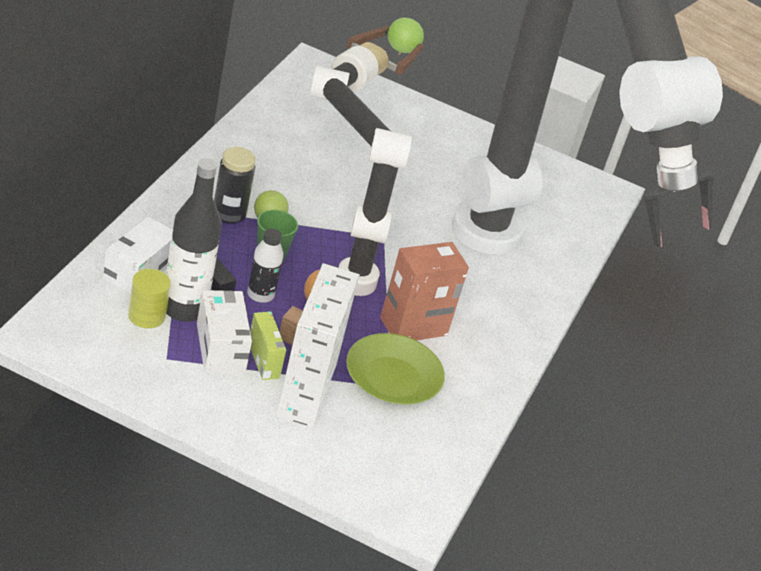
**how far away is point (364, 27) from the camera in this shot**
Its depth is about 4.65 metres.

**From the viewpoint of this shot, is the plate at (395, 369) under 5 metres away?**
yep

**Please report how much more distance separates the camera from point (90, 232) than from the bottle at (266, 267).**
0.52 metres, approximately.

